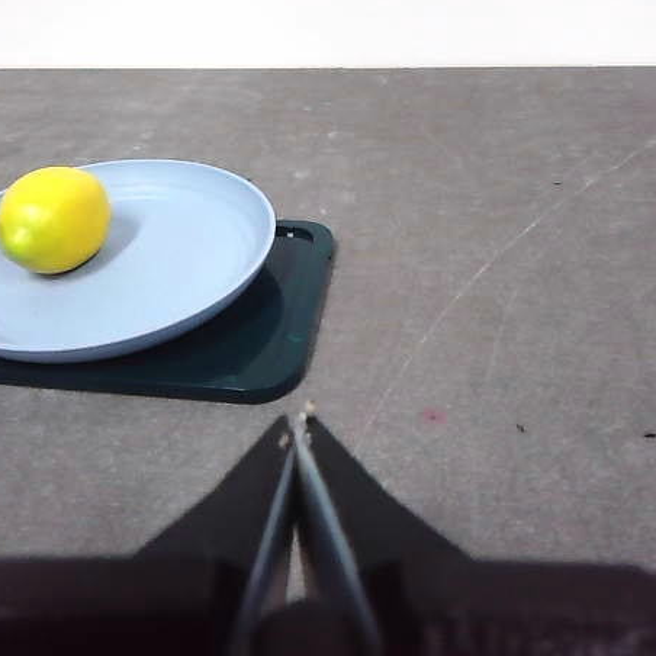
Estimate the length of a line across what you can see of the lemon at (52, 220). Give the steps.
Physical span ≈ 6.2 cm
Opposite edges: (52, 167), (52, 273)
Apparent span = 273 − 167 = 106 px
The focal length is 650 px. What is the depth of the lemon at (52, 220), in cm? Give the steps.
Depth = focal length × physical span ÷ apparent span = 650 × 6.2 ÷ 106 = 38.0 cm
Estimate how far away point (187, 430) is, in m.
0.29
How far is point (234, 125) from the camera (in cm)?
59.6
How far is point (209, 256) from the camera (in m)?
0.39
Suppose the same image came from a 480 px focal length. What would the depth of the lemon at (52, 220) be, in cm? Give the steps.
Depth = focal length × physical span ÷ apparent span = 480 × 6.2 ÷ 106 = 28.1 cm
